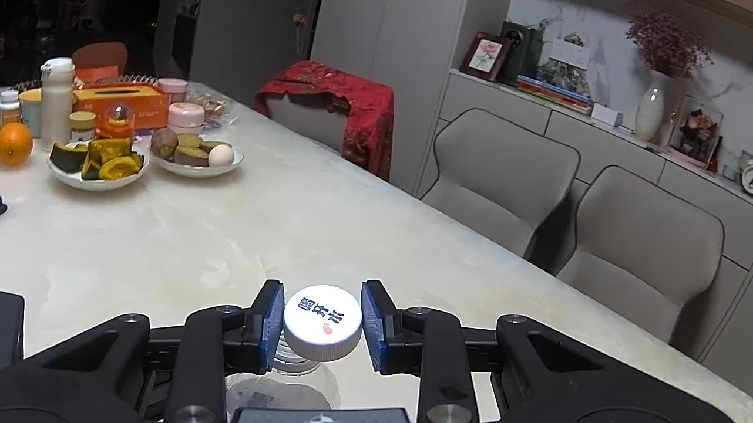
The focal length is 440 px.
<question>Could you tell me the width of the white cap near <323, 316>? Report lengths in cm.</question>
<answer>It measures about 2.2 cm.</answer>
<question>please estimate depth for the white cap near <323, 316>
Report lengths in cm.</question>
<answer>Looks like 12.3 cm.</answer>
